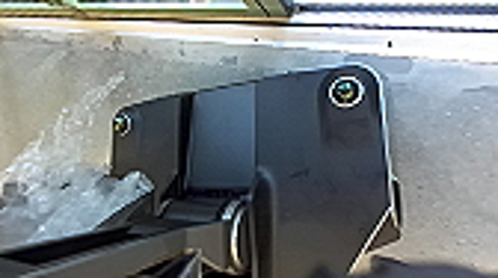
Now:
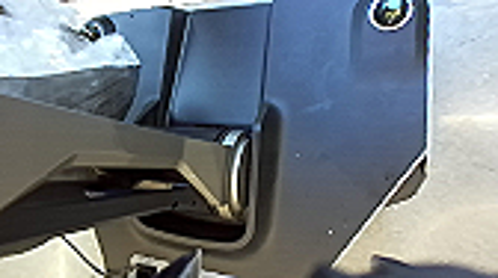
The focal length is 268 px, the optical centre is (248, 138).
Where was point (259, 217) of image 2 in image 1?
[258, 274]
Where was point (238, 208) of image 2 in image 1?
[237, 270]
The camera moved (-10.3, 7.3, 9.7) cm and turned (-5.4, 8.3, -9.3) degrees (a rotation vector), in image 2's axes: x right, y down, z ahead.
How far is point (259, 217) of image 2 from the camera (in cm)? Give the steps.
Match in image 1: (258, 274)
Lens distortion: small
With the camera's turn undone = (258, 274) rotated by (5.4, -8.3, 9.3) degrees = (200, 242)
Shift in x = 200 - 259 = -59 px
Pixels from centre = 200 - 248 = -48 px
Depth = (focal length * move right - pixels from centre * move ahead) / shift = (268 * (-10.3) - (-48) * 9.7) / (-59) = (-2760.4 - (-465.6)) / (-59) = -2294.8 / (-59) = 38.9 cm
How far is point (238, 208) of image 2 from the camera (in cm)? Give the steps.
Match in image 1: (237, 270)
Lens distortion: small
With the camera's turn undone = (237, 270) rotated by (5.4, -8.3, 9.3) degrees = (180, 236)
Shift in x = 180 - 238 = -58 px
Pixels from centre = 180 - 248 = -68 px
Depth = (focal length * move right - pixels from centre * move ahead) / shift = (268 * (-10.3) - (-68) * 9.7) / (-58) = (-2760.4 - (-659.6)) / (-58) = -2100.8 / (-58) = 36.2 cm
